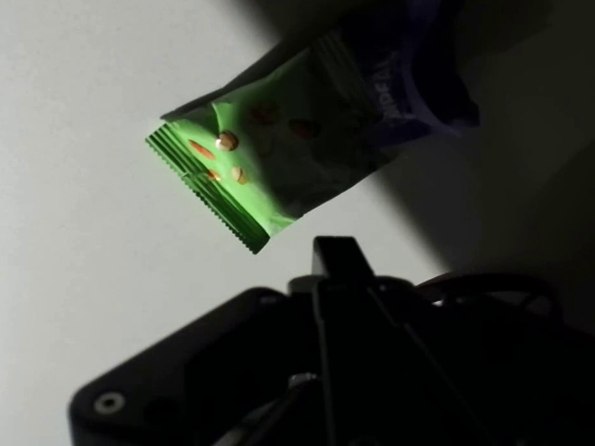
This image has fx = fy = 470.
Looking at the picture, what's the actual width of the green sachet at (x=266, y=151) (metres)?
0.096 m
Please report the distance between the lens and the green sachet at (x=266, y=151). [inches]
8.5 in
